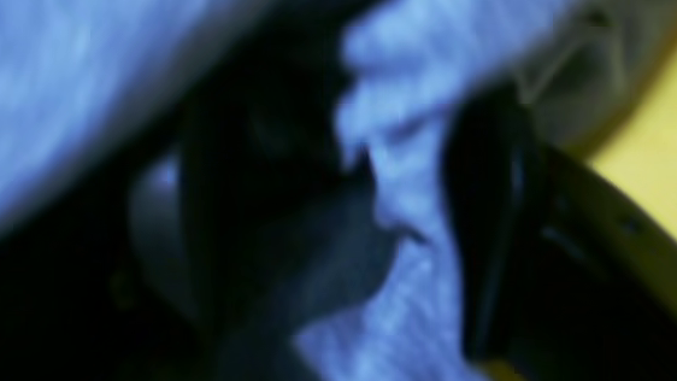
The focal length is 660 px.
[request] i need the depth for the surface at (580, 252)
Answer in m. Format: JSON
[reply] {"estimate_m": 0.079}
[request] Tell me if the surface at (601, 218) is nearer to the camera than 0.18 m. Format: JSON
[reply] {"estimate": true}
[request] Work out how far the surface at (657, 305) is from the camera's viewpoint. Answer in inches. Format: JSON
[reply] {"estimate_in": 2.7}
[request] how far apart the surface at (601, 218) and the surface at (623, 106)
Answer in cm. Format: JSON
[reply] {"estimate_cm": 4.5}
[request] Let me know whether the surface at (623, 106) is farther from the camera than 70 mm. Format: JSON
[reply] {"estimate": true}
